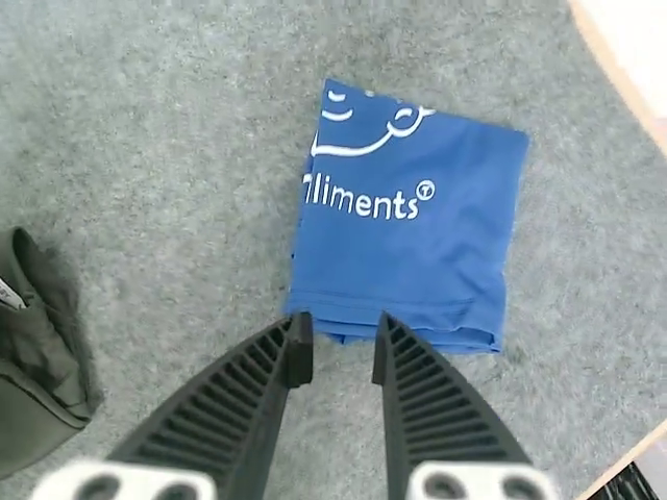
How far away from the viewer does pixel <50, 93> sit, in m? A rough figure will do. Format: JSON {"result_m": 0.32}
which of pixel <558, 296> and pixel <369, 336> does the camera see from farther away
Format: JSON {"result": "pixel <558, 296>"}
Give me the range from the camera to the folded blue shirt near <418, 229>. In m, please. A rough figure will do. Format: JSON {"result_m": 0.32}
Distance from camera to pixel <311, 70>: does it exceed 0.5 m? Format: JSON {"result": false}
Pixel <328, 382> is how far from the camera, in m? A rough figure will do. Format: JSON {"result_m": 0.31}
